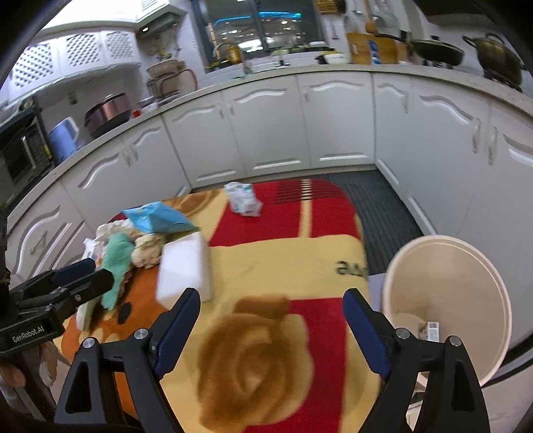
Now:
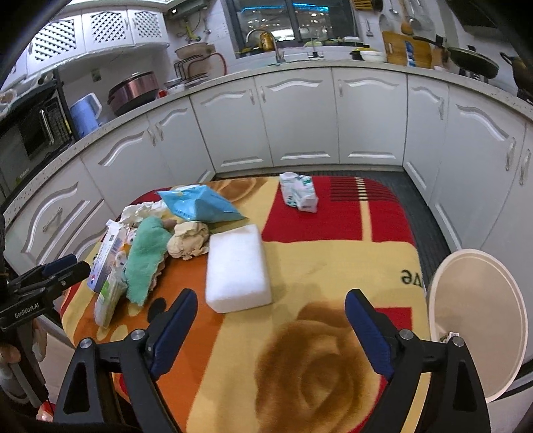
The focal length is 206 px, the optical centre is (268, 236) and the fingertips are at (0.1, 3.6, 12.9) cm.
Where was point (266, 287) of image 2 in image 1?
[205, 286]
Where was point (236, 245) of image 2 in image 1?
[182, 251]
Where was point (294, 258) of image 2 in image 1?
[234, 259]
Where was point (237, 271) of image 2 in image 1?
[181, 273]
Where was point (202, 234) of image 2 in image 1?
[158, 244]
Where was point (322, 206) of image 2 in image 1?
[266, 210]
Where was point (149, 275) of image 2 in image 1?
[117, 283]
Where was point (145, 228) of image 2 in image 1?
[113, 243]
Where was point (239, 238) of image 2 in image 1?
[185, 245]
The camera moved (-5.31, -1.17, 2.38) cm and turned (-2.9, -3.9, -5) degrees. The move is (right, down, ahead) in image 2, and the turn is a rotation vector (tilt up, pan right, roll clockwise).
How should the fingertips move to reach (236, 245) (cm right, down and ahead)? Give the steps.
Same point in image 1: (182, 251)
Lens distortion: too large to triangulate
Depth by eye ~ 21.1 cm
Right of the camera = (x - centre x) * depth / focal length = (236 - 268) * 21.1 / 206 = -3.3 cm
Down from the camera = (y - centre y) * depth / focal length = (245 - 236) * 21.1 / 206 = 0.9 cm
Offset = (right, down, depth) - fingertips = (-3.3, 0.9, 21.1) - (0.1, 3.6, 12.9) = (-3.4, -2.7, 8.2) cm
If I closed now, would that point be between the fingertips? no
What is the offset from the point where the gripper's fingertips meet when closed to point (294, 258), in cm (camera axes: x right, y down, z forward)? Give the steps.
Same point in image 1: (234, 259)
Lens distortion: small
With the camera's turn undone = (234, 259) rotated by (2.9, 3.9, 5) degrees = (247, 246)
Disparity in x = 247 - 294 = -47 px
Pixels from centre = 247 - 268 = -21 px
Depth = (focal length * move right - pixels from centre * move ahead) / disparity = (206 * (-5.31) - (-21) * 2.38) / (-47) = (-1093.86 - (-49.98)) / (-47) = -1043.88 / (-47) = 22.2 cm
Right of the camera = (x - centre x) * depth / focal length = (294 - 268) * 22.2 / 206 = 2.8 cm
Down from the camera = (y - centre y) * depth / focal length = (258 - 236) * 22.2 / 206 = 2.4 cm
Offset = (right, down, depth) - fingertips = (2.8, 2.4, 22.2) - (0.1, 3.6, 12.9) = (2.7, -1.2, 9.3) cm
If I closed now, would that point be between the fingertips? no
